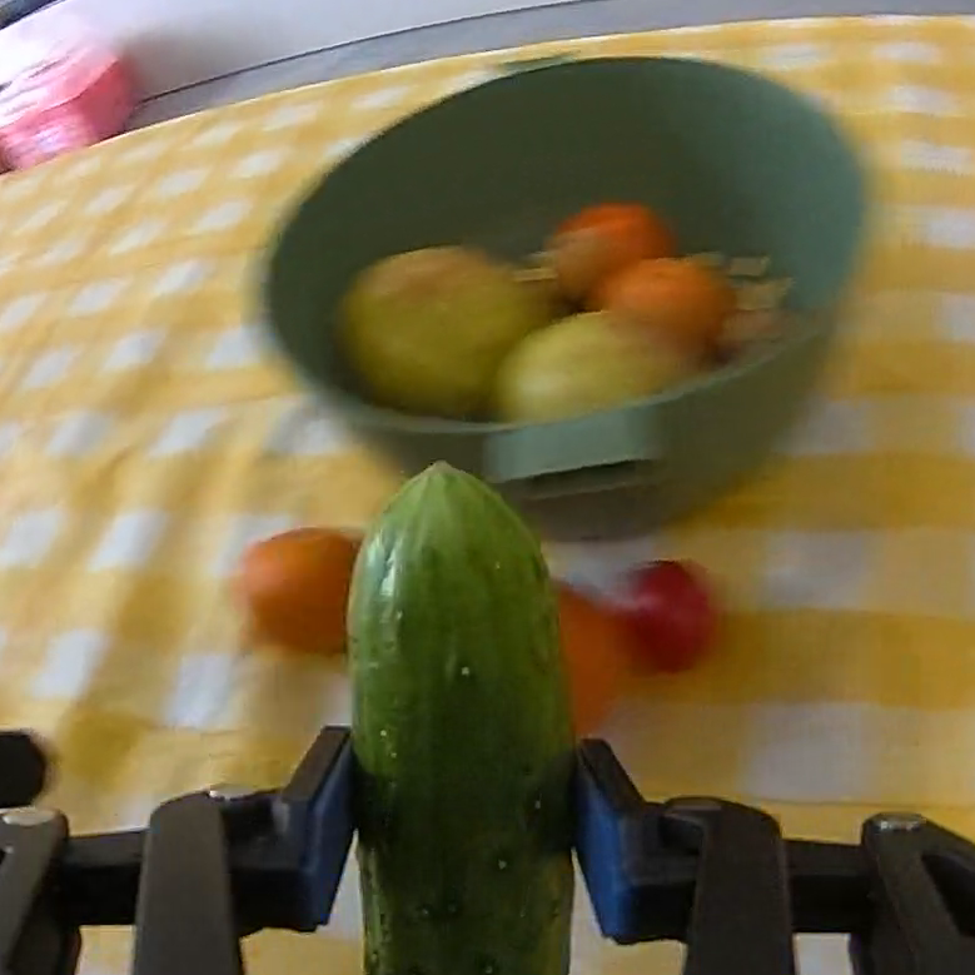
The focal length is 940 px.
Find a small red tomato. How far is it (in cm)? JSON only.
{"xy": [665, 603], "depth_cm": 24.4}
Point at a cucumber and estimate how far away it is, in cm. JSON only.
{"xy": [456, 661], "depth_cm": 11.7}
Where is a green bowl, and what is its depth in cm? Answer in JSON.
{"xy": [727, 152], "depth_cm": 31.5}
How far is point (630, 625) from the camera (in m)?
0.247
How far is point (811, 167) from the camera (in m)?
0.280
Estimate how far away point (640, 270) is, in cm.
30.4
